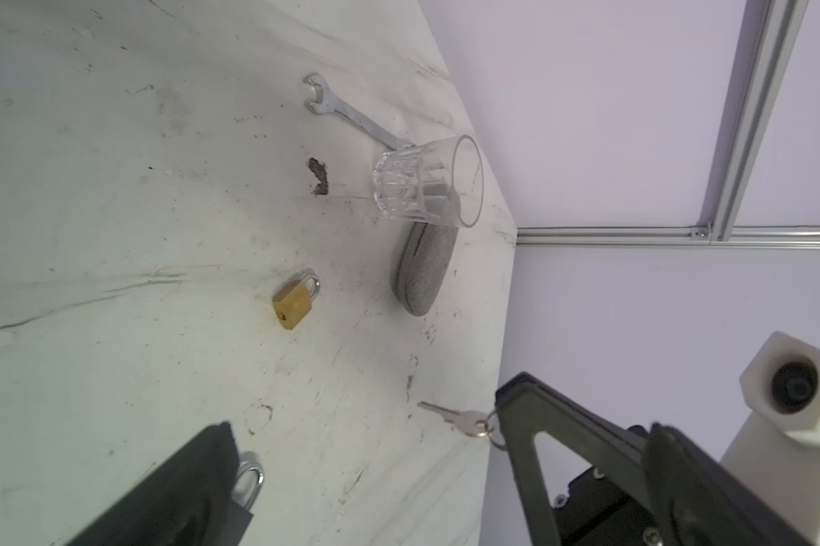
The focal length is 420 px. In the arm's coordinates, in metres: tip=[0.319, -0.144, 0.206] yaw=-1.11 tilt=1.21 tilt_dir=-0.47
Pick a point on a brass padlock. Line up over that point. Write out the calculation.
Brass padlock: pixel (292, 301)
Spot straight below the gripper: (17, 373)
Offset right in the picture ≈ 0.142 m
Offset up in the picture ≈ 0.019 m
Picture right, in the arm's axes = (cos(yaw), sin(yaw)) = (cos(-1.11), sin(-1.11)) = (0.445, -0.896)
Picture up, in the arm's axes = (-sin(yaw), cos(yaw)) = (0.896, 0.445)
Move = offset right · picture right + offset up · picture up = 0.142 · (0.445, -0.896) + 0.019 · (0.896, 0.445) = (0.080, -0.119) m
New position = tip + move = (0.319, -0.144) + (0.080, -0.119) = (0.399, -0.263) m
Distance to move = √(0.080² + (-0.119)²) = 0.143 m
Lined up already (within 0.02 m)? 0.143 ≥ 0.02, so no
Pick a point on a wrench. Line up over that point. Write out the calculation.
Wrench: pixel (326, 103)
Spot straight below the gripper: (17, 373)
Offset right in the picture ≈ 0.170 m
Offset up in the picture ≈ 0.167 m
Picture right, in the arm's axes = (cos(yaw), sin(yaw)) = (cos(-1.11), sin(-1.11)) = (0.445, -0.896)
Picture up, in the arm's axes = (-sin(yaw), cos(yaw)) = (0.896, 0.445)
Move = offset right · picture right + offset up · picture up = 0.170 · (0.445, -0.896) + 0.167 · (0.896, 0.445) = (0.225, -0.078) m
New position = tip + move = (0.319, -0.144) + (0.225, -0.078) = (0.544, -0.222) m
Distance to move = √(0.225² + (-0.078)²) = 0.238 m
Lined up already (within 0.02 m)? 0.238 ≥ 0.02, so no
